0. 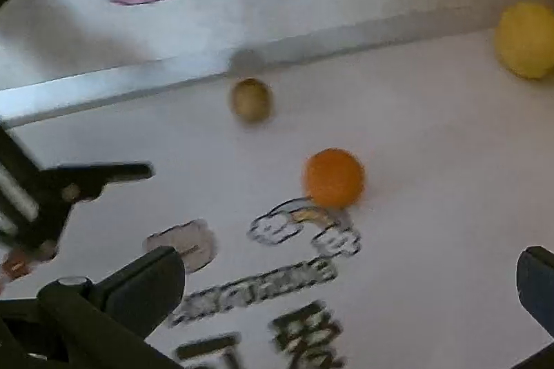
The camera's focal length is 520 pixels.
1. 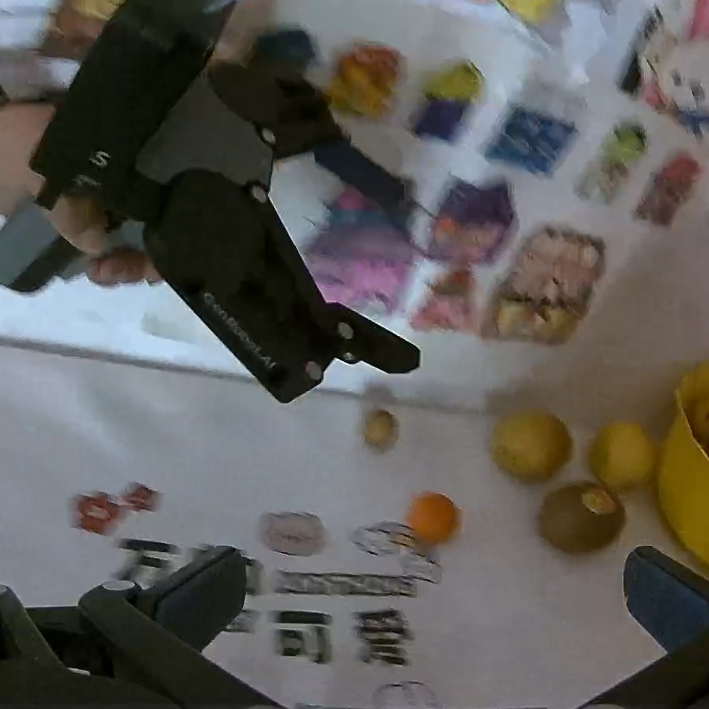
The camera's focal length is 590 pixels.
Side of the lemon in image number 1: right.
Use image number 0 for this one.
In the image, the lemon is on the right.
